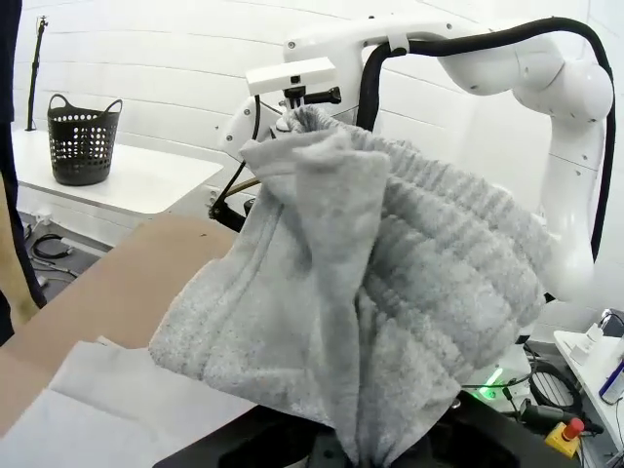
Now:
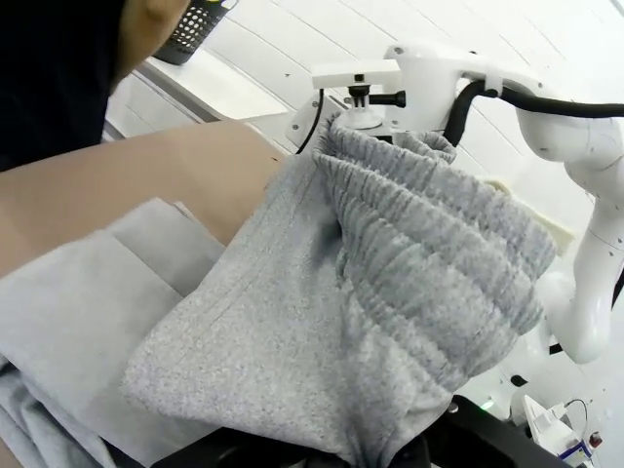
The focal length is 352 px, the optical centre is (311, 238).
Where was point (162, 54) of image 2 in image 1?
[82, 179]
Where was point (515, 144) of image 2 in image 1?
[460, 94]
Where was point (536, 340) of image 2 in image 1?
hidden
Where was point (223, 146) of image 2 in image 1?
[147, 252]
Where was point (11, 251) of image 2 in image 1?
out of view
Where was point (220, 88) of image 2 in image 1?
[147, 183]
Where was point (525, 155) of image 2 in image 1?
[474, 100]
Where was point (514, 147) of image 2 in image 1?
[460, 97]
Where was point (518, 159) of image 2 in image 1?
[469, 106]
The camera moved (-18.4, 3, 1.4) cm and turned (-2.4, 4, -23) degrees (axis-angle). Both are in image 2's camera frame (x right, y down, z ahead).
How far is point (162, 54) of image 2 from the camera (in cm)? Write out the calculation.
Same point in image 1: (82, 179)
Lens distortion: too large to triangulate
Depth ≈ 74.3 cm
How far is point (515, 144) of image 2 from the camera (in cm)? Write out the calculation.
Same point in image 1: (460, 94)
Lens distortion: too large to triangulate
Depth ≈ 159.4 cm
